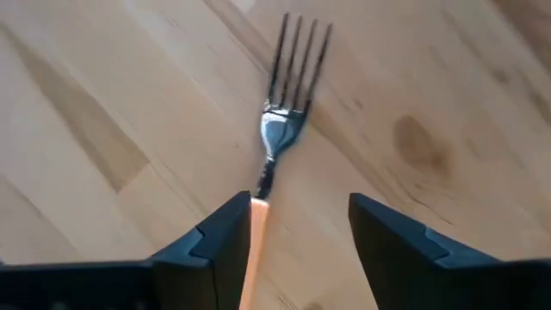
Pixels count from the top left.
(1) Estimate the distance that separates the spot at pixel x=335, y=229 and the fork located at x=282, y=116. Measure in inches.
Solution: 2.7 in
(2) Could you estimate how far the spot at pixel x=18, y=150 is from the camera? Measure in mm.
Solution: 171 mm
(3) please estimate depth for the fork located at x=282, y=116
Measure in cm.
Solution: 14.6 cm
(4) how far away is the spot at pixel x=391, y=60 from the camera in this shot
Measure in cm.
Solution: 13.6 cm
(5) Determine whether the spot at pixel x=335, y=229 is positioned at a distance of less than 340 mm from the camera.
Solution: yes
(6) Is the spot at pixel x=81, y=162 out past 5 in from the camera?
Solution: yes
